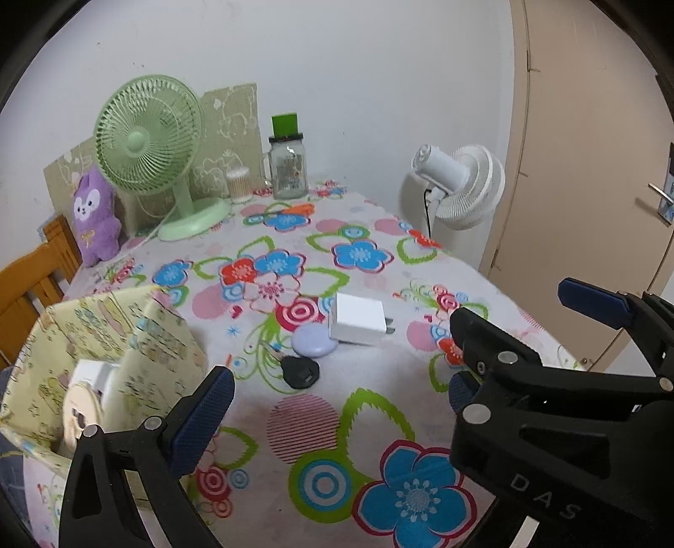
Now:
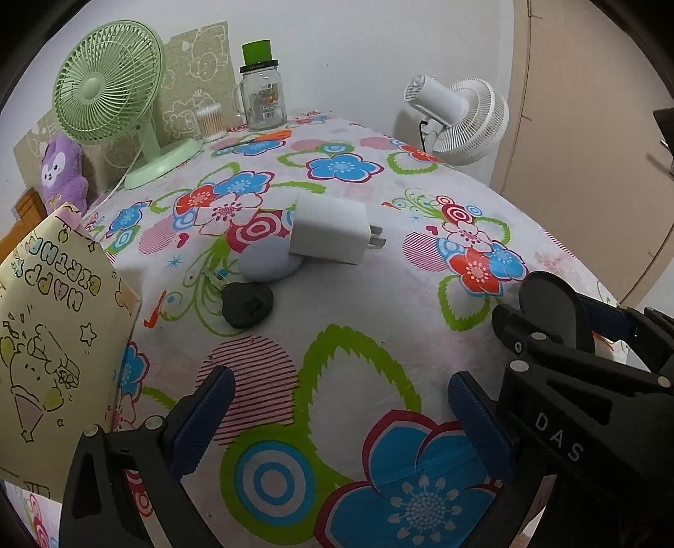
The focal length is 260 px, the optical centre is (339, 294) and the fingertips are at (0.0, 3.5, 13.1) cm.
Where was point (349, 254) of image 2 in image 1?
[370, 340]
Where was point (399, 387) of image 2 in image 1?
[402, 427]
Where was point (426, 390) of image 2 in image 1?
[418, 428]
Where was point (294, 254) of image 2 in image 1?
[332, 339]
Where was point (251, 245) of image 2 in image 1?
[299, 328]
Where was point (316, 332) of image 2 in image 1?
[349, 393]
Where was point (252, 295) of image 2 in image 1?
[304, 366]
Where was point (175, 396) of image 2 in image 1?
[249, 433]
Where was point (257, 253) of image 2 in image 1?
[305, 335]
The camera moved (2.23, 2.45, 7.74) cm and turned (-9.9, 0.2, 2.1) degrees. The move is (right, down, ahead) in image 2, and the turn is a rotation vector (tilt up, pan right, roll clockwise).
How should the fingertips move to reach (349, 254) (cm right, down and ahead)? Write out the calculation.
Match in image 1: (370, 340)
Lens distortion: small
Without the rotation = (370, 340) rotated by (9.9, -0.2, -2.1) degrees = (369, 293)
Disparity in y = 293 − 254 = 39 px
Pixels from centre = 293 − 294 = -1 px
Depth = (focal length × move down − pixels from centre × move ahead) ÷ disparity = (260 × 2.45 − (-1) × 7.74) ÷ 39 = (637 − (-7.74)) ÷ 39 = 644.74 ÷ 39 = 16.5 cm
Right of the camera = (x − centre x) × depth ÷ focal length = (349 − 339) × 16.5 ÷ 260 = 0.6 cm
Down from the camera = (y − centre y) × depth ÷ focal length = (254 − 294) × 16.5 ÷ 260 = -2.5 cm
Offset = (right, down, depth) − fingertips = (0.6, -2.5, 16.5) − (0.0, 3.5, 13.1) = (0.6, -6.0, 3.4) cm
If I closed now, would that point be between the fingertips? no
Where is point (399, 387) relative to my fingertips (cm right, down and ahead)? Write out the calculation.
Match in image 1: (402, 427)
Lens distortion: too large to triangulate
Estimated depth ≈ 11.3 cm
Right of the camera ≈ 2.8 cm
Down from the camera ≈ 4.3 cm
Offset = (right, down, depth) − fingertips = (2.8, 4.3, 11.3) − (0.0, 3.5, 13.1) = (2.8, 0.8, -1.8) cm
If I closed now, would that point be between the fingertips? maybe
